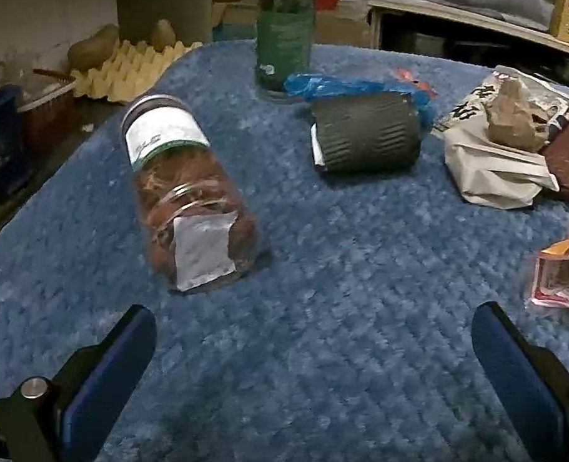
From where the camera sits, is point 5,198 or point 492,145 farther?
point 5,198

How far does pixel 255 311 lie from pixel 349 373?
53 mm

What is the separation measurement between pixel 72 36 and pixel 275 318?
2.661 feet

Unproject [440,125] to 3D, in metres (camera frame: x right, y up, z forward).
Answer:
(0.139, 0.094, 0.317)

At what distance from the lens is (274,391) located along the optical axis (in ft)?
0.489

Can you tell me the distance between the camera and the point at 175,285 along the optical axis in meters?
0.186

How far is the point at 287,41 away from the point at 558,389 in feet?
1.102

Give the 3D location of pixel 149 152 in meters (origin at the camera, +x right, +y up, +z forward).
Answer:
(-0.075, 0.043, 0.202)

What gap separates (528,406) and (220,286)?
0.150 m

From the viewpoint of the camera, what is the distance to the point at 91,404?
0.236 ft

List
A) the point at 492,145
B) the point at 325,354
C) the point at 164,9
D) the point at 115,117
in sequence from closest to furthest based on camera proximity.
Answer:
the point at 325,354
the point at 492,145
the point at 115,117
the point at 164,9

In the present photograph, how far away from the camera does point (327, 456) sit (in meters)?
0.128

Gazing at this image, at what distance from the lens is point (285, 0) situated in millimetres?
293

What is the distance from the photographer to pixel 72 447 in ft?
0.200

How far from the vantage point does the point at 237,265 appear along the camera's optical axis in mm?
199

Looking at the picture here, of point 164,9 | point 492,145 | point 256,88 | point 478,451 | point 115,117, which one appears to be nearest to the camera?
point 478,451

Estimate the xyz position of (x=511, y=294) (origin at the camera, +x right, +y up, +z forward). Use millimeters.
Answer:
(123, -37, 184)

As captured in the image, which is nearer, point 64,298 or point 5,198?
point 64,298

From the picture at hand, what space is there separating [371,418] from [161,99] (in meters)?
0.237

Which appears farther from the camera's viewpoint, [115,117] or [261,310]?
[115,117]

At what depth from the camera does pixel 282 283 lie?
0.194 metres

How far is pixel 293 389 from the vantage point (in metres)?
0.150

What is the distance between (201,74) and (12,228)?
0.955 feet
